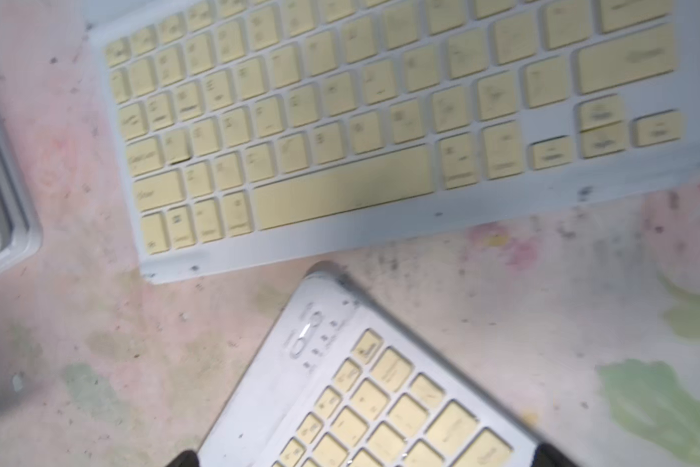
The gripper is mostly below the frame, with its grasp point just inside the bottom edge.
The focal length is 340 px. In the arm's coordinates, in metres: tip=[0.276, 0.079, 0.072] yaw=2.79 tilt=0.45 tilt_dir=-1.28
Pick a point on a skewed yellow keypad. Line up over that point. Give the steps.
Skewed yellow keypad: at (382, 425)
Spot straight below the gripper: (398, 371)
Offset right in the picture ≈ -0.007 m
Offset up in the picture ≈ -0.026 m
Picture right, in the arm's axes = (cos(yaw), sin(yaw)) = (cos(2.79), sin(2.79)) = (-0.939, 0.344)
Picture up, in the arm's axes = (-sin(yaw), cos(yaw)) = (-0.344, -0.939)
Move = offset right × picture right + offset up × picture up = -0.007 × (-0.939, 0.344) + (-0.026) × (-0.344, -0.939) = (0.016, 0.022) m
New position = tip + move = (0.276, 0.079) + (0.016, 0.022) = (0.292, 0.101) m
Length of the move = √(0.016² + 0.022²) = 0.027 m
Lined up before the move (within 0.02 m)? 0.027 ≥ 0.02, so no
